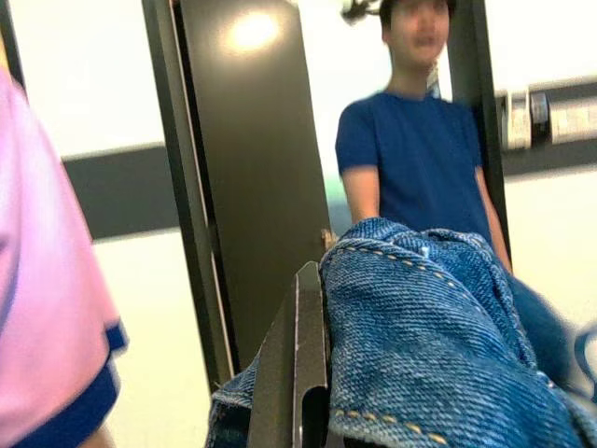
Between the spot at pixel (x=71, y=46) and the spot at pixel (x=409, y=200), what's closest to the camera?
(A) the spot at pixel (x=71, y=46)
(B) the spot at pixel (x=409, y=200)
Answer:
(B) the spot at pixel (x=409, y=200)
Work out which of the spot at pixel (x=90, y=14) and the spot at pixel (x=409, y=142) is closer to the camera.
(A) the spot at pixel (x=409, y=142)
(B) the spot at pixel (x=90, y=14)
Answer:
(A) the spot at pixel (x=409, y=142)
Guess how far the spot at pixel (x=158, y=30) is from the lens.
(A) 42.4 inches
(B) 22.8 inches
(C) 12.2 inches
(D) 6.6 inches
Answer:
(A) 42.4 inches
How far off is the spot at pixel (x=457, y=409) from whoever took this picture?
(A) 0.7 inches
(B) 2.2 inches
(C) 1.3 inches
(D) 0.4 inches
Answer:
(B) 2.2 inches
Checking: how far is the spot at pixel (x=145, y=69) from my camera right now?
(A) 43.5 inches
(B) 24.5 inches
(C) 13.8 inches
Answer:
(A) 43.5 inches
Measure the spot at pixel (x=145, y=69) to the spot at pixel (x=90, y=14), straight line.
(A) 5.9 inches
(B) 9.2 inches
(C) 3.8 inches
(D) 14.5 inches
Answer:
(B) 9.2 inches
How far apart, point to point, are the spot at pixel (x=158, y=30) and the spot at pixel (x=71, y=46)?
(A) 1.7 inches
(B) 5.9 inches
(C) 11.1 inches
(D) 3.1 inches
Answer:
(C) 11.1 inches
